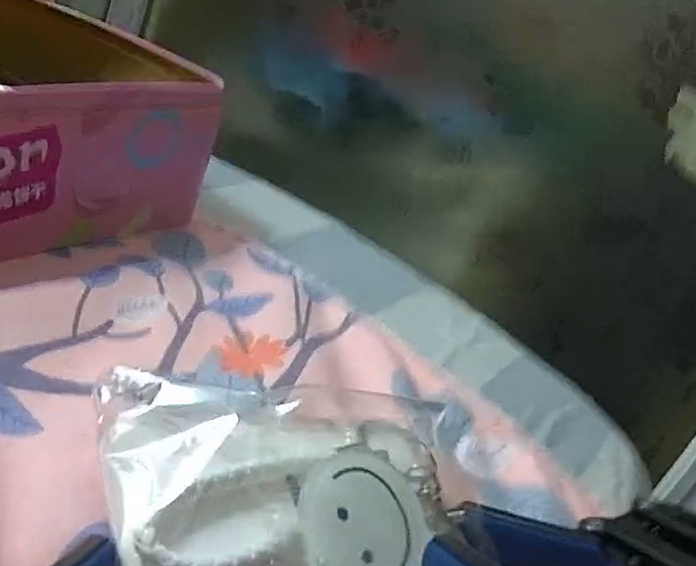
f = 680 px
Operator: In the actual world, the spot at (416, 143) is how far from the spot at (379, 362)?
Robot: About 28.5 centimeters.
Operator: Find the distance between the spot at (379, 362) and the camera.
Robot: Around 26.7 centimeters.
Operator: Tell me the distance between the spot at (14, 361) and the spot at (1, 300).
Robot: 2.6 centimeters or so.
Operator: Along the viewing direction, how far away is the spot at (14, 361)?
Robot: It's about 18.7 centimeters away.
Operator: Let me know whether the spot at (416, 143) is farther from the camera than 100 centimeters. Answer yes or no.
Robot: No
